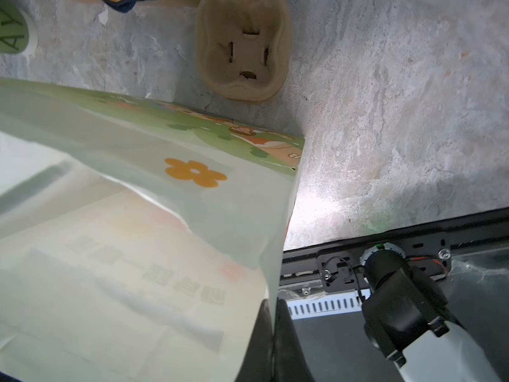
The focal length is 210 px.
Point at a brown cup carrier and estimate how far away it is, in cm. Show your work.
Pixel: (243, 29)
Endpoints: (196, 51), (289, 51)
Span in pixels = 289 - 196 = 93 px
Actual span ≈ 11.2 cm
Distance = focal length × actual span / span in pixels = 210 × 11.2 / 93 = 25.3 cm
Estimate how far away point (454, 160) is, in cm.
31.1
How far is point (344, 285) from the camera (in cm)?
35.3
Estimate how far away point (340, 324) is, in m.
0.388
